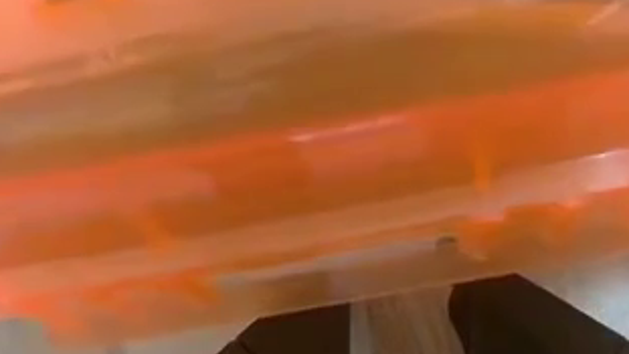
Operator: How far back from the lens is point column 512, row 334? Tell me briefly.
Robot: The range from the camera to point column 512, row 334 is 8.2 cm.
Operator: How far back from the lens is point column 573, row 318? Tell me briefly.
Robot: The range from the camera to point column 573, row 318 is 8.1 cm.
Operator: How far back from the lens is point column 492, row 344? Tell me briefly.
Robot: The range from the camera to point column 492, row 344 is 8.9 cm.
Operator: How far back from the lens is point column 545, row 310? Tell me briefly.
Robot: The range from the camera to point column 545, row 310 is 8.4 cm.
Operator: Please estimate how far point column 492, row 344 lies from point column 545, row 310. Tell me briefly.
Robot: Between point column 492, row 344 and point column 545, row 310, the distance is 1.0 cm.
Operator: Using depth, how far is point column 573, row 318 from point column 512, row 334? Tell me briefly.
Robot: Measured in 3D, the distance from point column 573, row 318 to point column 512, row 334 is 0.8 cm.
